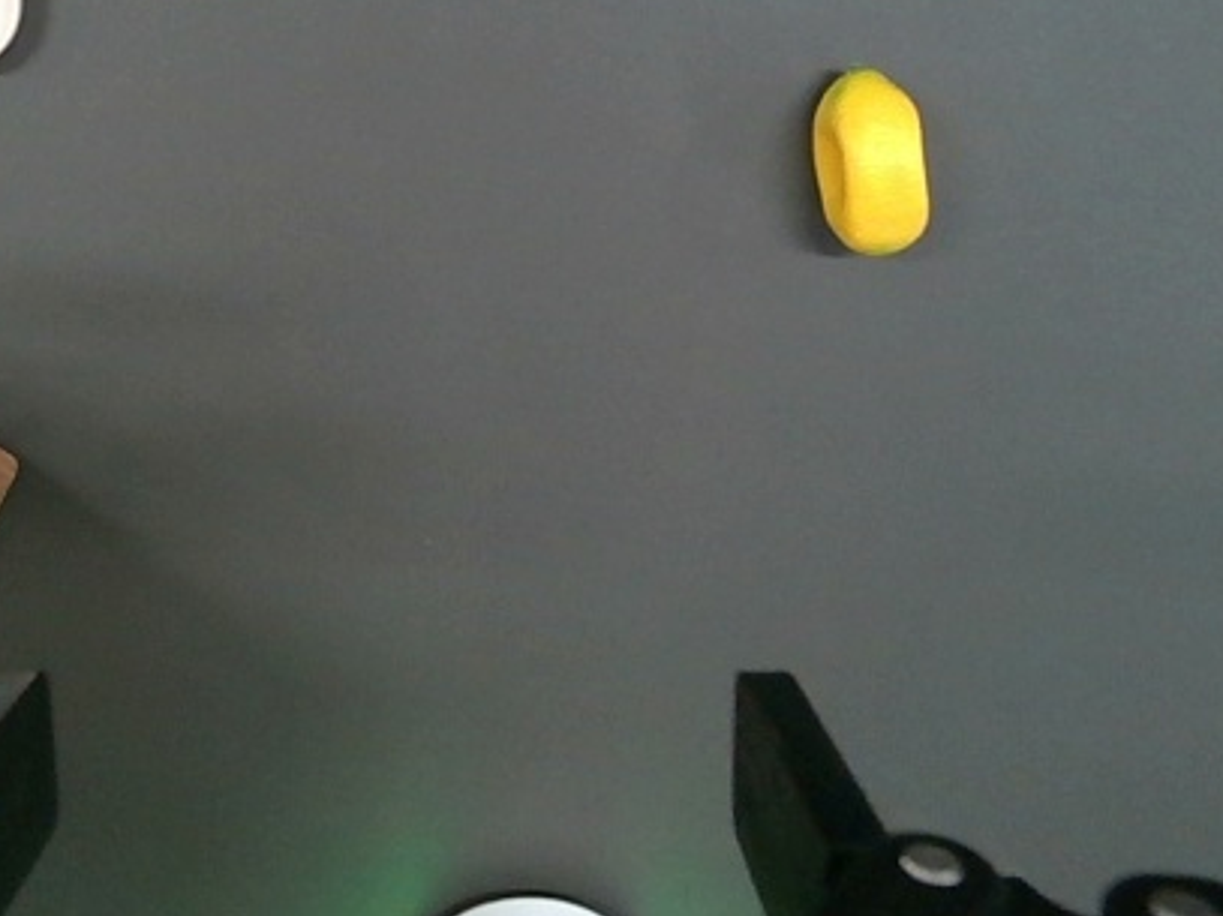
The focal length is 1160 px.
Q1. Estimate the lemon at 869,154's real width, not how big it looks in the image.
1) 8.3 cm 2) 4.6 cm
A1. 2

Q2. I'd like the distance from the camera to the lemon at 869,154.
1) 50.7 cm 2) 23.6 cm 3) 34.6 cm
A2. 1

